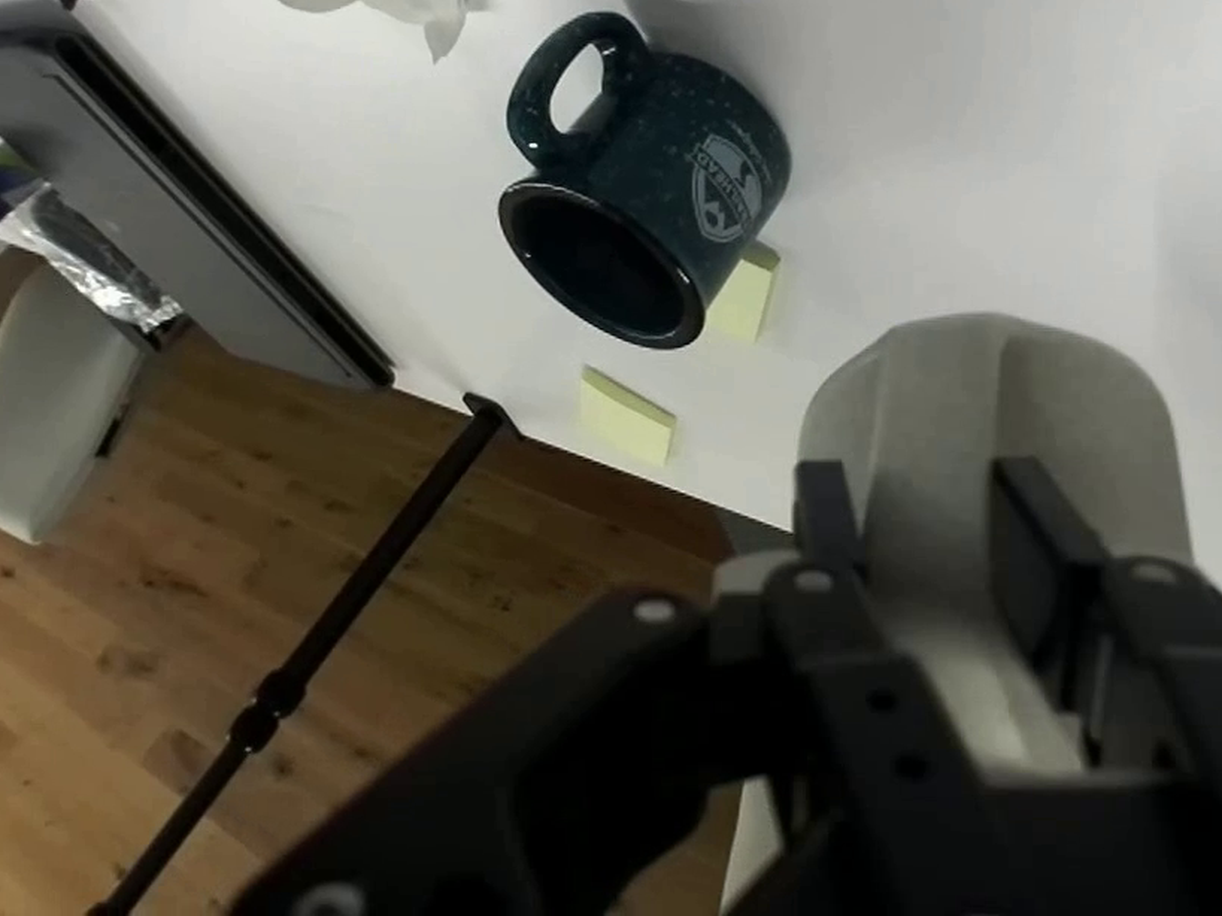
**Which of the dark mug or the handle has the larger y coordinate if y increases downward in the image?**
the dark mug

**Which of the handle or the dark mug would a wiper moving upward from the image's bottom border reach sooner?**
the dark mug

